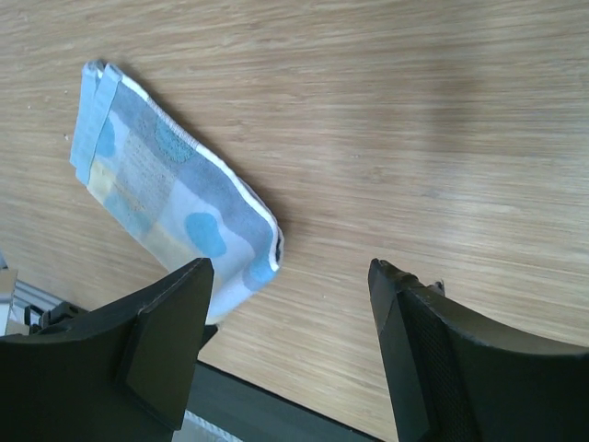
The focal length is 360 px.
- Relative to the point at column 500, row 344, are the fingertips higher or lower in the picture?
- higher
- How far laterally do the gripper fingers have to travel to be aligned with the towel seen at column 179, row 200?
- 9.9 centimeters left
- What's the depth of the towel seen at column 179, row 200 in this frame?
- 31.1 centimeters
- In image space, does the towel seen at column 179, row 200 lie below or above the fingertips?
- above
